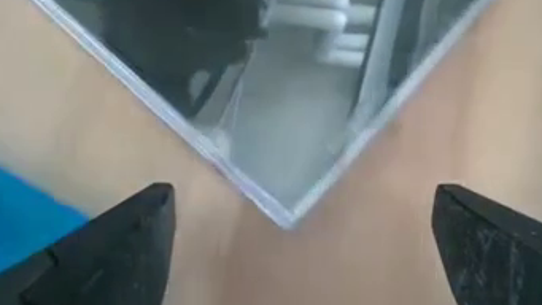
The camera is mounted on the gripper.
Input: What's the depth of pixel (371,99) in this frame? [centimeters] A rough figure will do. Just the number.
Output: 12
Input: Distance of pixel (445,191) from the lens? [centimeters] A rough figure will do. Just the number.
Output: 11
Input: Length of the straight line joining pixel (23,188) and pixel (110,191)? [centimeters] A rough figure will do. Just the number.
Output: 2
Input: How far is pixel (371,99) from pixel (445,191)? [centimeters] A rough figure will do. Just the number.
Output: 3
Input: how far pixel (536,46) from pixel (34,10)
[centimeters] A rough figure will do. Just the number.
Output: 12
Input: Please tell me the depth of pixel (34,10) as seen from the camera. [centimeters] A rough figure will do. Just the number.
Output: 12
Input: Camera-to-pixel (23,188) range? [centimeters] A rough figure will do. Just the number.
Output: 11
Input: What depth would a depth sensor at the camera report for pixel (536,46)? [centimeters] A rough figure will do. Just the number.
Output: 13
